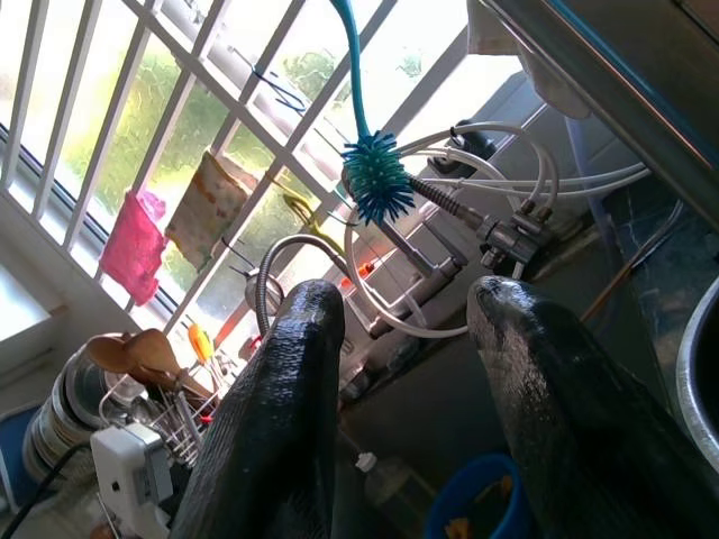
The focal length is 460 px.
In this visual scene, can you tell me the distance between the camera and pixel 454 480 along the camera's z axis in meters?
0.642

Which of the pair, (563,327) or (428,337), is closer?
(563,327)

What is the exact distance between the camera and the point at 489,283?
0.308ft

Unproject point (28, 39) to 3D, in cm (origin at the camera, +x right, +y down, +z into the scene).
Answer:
(-63.7, -43.2, 84.2)

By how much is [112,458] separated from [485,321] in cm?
24.6

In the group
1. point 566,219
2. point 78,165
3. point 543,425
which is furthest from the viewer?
point 78,165

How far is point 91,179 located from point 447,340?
30.59 inches

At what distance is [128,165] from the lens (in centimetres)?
90.7

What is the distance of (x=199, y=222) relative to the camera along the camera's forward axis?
808 mm

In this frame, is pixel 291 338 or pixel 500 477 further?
pixel 500 477

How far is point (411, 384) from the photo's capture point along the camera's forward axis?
653 mm

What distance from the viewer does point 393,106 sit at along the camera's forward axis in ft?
2.051

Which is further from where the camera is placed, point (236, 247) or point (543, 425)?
point (236, 247)

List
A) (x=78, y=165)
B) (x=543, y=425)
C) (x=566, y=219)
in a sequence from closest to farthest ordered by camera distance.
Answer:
(x=543, y=425) → (x=566, y=219) → (x=78, y=165)

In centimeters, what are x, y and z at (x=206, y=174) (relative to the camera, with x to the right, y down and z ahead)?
(-26.5, -15.5, 76.1)

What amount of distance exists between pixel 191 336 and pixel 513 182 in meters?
0.650

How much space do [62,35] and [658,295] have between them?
106.5cm

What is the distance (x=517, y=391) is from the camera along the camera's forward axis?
7.6 centimetres

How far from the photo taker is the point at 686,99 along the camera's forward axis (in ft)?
0.670

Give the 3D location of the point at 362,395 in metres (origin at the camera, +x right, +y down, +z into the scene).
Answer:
(0.006, 0.213, 0.710)

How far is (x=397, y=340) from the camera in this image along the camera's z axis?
678mm

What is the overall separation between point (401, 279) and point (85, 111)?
0.747 meters

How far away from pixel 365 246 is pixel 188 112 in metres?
0.418
